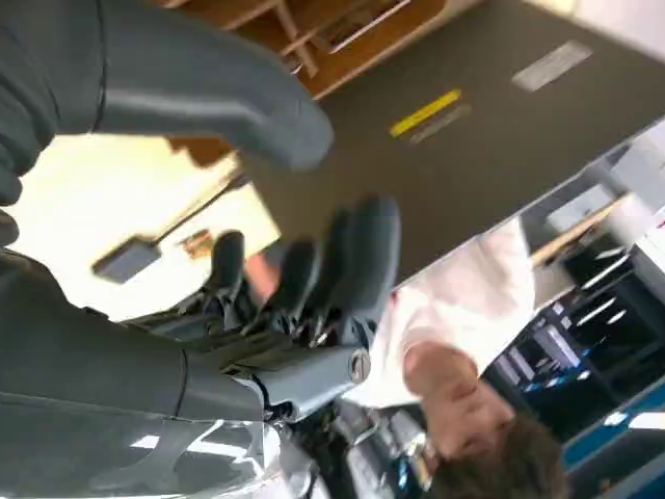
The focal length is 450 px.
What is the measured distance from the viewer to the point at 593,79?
39.8cm

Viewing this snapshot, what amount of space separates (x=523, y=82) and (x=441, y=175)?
0.419 ft

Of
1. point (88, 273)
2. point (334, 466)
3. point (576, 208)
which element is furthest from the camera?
point (576, 208)

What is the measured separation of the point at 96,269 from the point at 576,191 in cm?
283.8

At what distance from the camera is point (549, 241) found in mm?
2654

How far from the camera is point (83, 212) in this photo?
0.45 metres

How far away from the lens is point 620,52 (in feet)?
1.33

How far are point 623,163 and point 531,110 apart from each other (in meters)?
4.90

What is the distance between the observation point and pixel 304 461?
1.81 m

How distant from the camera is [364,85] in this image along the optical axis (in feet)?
1.58

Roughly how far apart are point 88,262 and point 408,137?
393 mm

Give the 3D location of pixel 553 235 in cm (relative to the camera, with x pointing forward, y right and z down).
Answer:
(266.5, 130.5, -8.2)

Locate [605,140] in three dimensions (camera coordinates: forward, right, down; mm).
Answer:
(360, 218, -87)

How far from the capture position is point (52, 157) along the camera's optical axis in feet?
1.23

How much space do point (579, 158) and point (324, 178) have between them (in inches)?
8.48

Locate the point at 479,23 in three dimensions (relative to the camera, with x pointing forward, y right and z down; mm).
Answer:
(484, 158, -243)

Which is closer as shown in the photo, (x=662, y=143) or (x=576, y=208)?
(x=662, y=143)

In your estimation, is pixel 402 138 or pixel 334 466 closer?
pixel 402 138

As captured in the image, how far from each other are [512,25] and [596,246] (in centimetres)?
292.3

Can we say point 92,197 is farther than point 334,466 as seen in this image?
No

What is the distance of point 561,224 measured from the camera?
2.68 meters

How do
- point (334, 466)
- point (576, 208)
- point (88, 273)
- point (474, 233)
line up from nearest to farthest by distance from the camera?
point (474, 233), point (88, 273), point (334, 466), point (576, 208)

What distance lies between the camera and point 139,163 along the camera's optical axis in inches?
17.22
